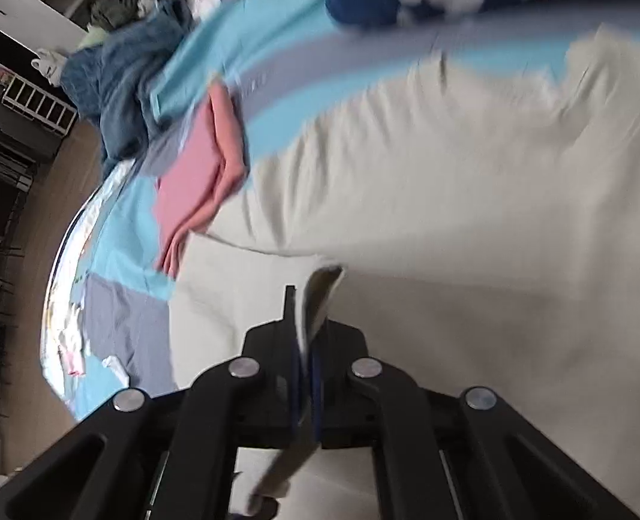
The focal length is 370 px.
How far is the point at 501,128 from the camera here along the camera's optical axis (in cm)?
20.8

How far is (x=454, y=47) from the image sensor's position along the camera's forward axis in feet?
0.900

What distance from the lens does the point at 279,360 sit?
0.302 ft

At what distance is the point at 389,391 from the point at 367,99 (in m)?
0.260

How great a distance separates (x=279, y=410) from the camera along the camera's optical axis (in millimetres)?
77

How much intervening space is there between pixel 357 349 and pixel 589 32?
30.0cm

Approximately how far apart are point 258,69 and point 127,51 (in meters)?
0.468

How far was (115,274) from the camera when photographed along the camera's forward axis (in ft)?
2.061

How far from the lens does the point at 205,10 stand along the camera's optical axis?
2.472ft

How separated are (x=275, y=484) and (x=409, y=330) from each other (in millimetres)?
126

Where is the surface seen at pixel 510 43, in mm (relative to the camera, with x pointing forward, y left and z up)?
(234, -161, 169)

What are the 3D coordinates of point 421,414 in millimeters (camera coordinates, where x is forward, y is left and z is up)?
(69, -21, -32)

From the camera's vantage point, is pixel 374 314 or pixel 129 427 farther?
pixel 374 314

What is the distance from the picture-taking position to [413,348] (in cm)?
21.0

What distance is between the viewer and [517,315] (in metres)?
0.182

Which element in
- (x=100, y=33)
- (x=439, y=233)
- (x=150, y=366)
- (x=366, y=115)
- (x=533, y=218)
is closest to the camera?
(x=533, y=218)

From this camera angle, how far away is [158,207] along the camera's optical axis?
615mm

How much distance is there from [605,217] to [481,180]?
8.4cm

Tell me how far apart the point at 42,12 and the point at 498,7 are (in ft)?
10.474

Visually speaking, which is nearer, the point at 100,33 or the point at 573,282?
the point at 573,282

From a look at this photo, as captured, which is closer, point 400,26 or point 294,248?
point 294,248

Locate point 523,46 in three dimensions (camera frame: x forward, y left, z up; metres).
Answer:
(0.223, -0.166, 0.160)

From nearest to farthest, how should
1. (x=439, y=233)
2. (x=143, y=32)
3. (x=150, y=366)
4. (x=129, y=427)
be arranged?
1. (x=129, y=427)
2. (x=439, y=233)
3. (x=150, y=366)
4. (x=143, y=32)
